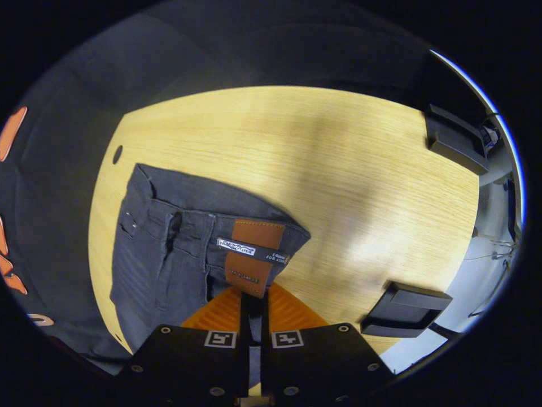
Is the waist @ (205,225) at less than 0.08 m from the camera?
No.

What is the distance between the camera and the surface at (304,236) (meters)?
0.13 m.

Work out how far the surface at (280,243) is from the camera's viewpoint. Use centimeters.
12 cm.

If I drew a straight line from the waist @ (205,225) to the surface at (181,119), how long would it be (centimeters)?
22 cm.

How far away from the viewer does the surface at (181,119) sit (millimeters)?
242 mm.

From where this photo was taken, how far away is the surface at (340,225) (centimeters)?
14 cm.

